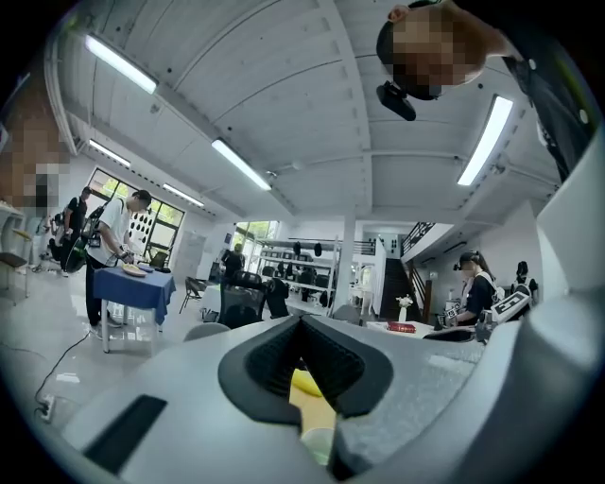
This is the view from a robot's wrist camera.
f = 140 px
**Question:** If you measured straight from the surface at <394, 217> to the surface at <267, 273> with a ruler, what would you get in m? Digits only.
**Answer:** 3.12

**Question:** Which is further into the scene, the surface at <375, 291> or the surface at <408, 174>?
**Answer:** surface at <375, 291>

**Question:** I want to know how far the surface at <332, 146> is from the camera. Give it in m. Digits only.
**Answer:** 1.74

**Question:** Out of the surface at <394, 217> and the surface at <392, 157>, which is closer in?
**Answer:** surface at <392, 157>

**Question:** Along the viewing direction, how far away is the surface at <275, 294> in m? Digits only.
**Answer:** 1.60

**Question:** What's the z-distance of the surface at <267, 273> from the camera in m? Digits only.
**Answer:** 3.32

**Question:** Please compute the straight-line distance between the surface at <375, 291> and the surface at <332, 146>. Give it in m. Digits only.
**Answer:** 4.66

